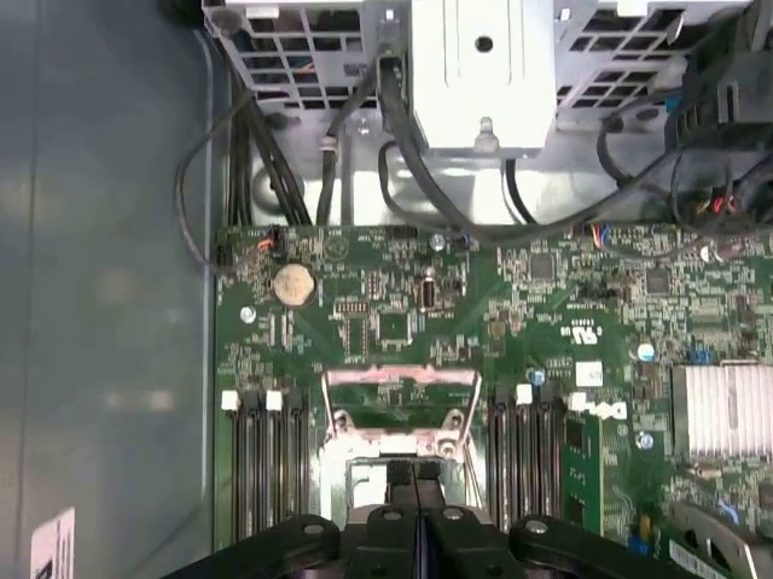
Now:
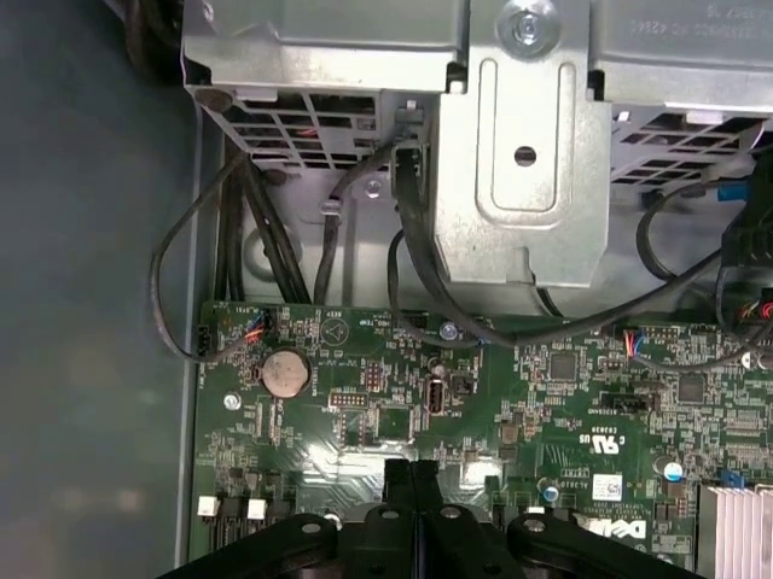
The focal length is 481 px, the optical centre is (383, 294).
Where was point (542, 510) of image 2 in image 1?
[531, 399]
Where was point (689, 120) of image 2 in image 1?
[619, 12]
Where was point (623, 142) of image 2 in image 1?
[572, 51]
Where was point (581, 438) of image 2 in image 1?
[562, 331]
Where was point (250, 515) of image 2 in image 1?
[269, 406]
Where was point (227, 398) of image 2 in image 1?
[243, 311]
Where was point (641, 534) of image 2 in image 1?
[623, 415]
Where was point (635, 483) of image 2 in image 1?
[614, 368]
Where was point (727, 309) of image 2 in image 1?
[684, 209]
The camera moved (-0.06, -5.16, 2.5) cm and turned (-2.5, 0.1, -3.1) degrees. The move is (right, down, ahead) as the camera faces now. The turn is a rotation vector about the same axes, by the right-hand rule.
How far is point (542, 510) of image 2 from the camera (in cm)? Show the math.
Same point in image 1: (531, 399)
Lens distortion: small
With the camera's turn undone = (531, 399) rotated by (2.5, -0.1, 3.1) degrees = (524, 385)
Shift in y = 385 - 510 = -125 px
Pixels from centre = 385 - 294 = 91 px
Depth = (focal length · move down - pixels from centre · move ahead) / shift = (481 · (-5.16) - 91 · 2.5) / (-125) = (-2481.96 - 227.5) / (-125) = -2709.46 / (-125) = 21.7 cm
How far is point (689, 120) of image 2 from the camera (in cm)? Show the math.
Same point in image 1: (619, 12)
Lens distortion: small
With the camera's turn undone = (619, 12) rotated by (2.5, -0.1, 3.1) degrees = (640, -3)
Shift in y = -3 - 120 = -123 px
Pixels from centre = -3 - 294 = -297 px
Depth = (focal length · move down - pixels from centre · move ahead) / shift = (481 · (-5.16) - (-297) · 2.5) / (-123) = (-2481.96 - (-742.5)) / (-123) = -1739.46 / (-123) = 14.1 cm
